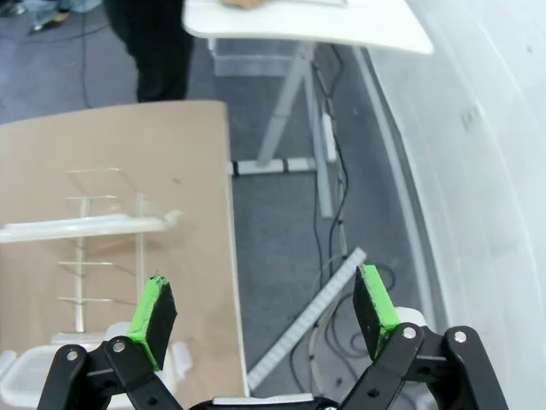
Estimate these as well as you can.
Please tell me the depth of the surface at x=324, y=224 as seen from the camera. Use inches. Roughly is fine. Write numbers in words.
Fifty-six inches.
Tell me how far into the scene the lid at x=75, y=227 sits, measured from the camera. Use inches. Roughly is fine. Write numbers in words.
Nine inches.
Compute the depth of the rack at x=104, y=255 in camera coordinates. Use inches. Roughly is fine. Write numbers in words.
Fifteen inches.
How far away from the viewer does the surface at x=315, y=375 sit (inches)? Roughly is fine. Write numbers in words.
Forty-eight inches.
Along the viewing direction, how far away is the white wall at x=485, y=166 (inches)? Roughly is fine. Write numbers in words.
Forty-one inches.
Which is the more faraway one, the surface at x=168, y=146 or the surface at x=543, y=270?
The surface at x=543, y=270.
